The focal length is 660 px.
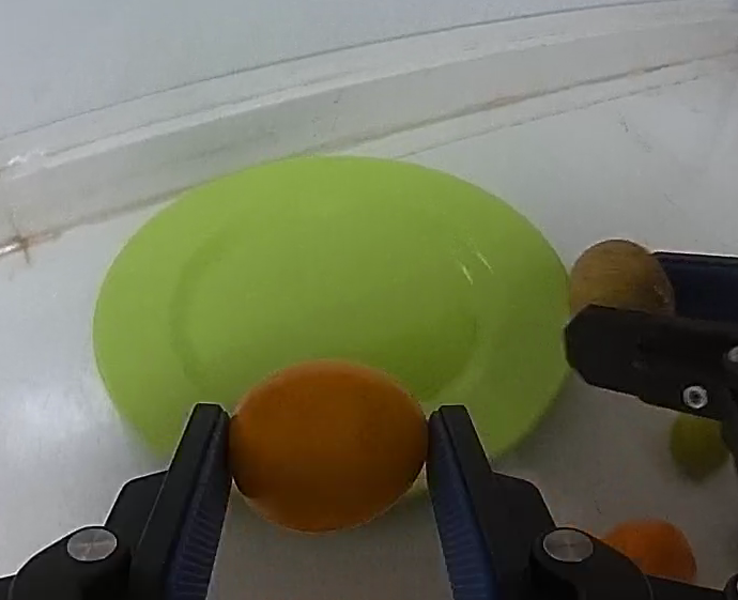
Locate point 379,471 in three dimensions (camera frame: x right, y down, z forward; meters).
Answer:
(0.002, 0.029, 0.108)

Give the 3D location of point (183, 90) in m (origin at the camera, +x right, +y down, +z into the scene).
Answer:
(-0.108, -0.122, 0.361)

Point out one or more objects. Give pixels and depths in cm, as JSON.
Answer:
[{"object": "green plate", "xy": [337, 279], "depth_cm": 32.6}]

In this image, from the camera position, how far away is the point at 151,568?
0.243 feet

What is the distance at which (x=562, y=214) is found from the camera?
0.378 m

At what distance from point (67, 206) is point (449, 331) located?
229 millimetres

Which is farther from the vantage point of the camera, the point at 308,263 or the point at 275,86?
the point at 275,86

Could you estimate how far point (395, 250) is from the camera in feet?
1.117

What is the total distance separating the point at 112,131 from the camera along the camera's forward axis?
352mm

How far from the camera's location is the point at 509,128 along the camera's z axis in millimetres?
449

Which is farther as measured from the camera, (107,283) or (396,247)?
(396,247)

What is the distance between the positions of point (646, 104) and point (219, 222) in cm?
36.3

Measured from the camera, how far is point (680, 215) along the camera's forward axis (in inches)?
14.95

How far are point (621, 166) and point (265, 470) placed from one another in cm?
38.6

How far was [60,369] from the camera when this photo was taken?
284 millimetres

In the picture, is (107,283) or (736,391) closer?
(736,391)

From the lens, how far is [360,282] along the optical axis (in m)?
0.324
